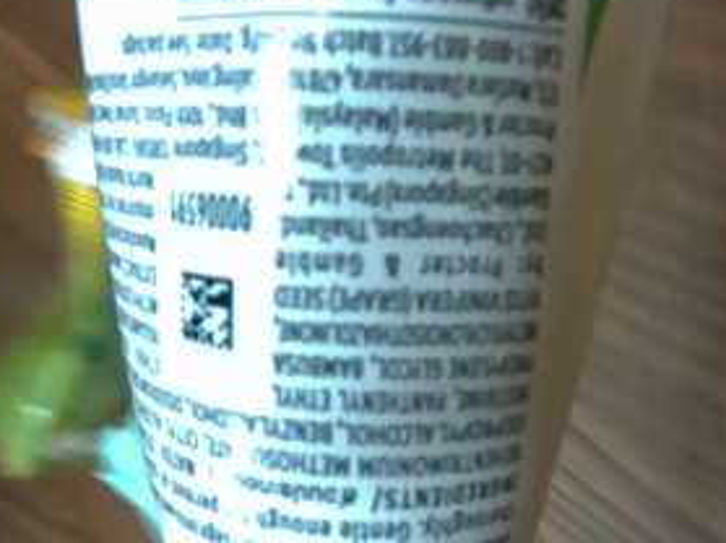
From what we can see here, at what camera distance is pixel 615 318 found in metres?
0.216

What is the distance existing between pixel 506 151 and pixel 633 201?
16.9cm

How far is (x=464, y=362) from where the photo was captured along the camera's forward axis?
0.184 ft

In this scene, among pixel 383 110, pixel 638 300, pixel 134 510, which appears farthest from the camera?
pixel 134 510

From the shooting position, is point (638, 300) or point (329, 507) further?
point (638, 300)

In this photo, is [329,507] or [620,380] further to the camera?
[620,380]

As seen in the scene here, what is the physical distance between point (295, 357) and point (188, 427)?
0.011 metres

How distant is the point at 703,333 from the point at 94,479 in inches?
9.60

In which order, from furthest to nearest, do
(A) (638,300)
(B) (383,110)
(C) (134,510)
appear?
(C) (134,510) > (A) (638,300) > (B) (383,110)

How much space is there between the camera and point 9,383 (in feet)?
0.892

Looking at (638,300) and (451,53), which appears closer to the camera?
(451,53)

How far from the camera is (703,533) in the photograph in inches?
7.98

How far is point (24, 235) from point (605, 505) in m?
0.267

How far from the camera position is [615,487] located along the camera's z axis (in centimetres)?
21.5

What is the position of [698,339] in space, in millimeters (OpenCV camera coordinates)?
(81, 17, 205)

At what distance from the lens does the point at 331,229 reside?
0.053 m

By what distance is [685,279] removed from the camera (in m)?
0.207

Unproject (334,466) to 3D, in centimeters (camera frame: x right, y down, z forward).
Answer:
(-0.2, 1.3, 5.5)

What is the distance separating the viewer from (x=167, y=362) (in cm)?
5.9

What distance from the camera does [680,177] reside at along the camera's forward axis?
20.8 cm

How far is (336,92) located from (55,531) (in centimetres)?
35.1

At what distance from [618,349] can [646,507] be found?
0.041 metres

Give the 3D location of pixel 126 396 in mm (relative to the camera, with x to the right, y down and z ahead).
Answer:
(-78, 41, 272)
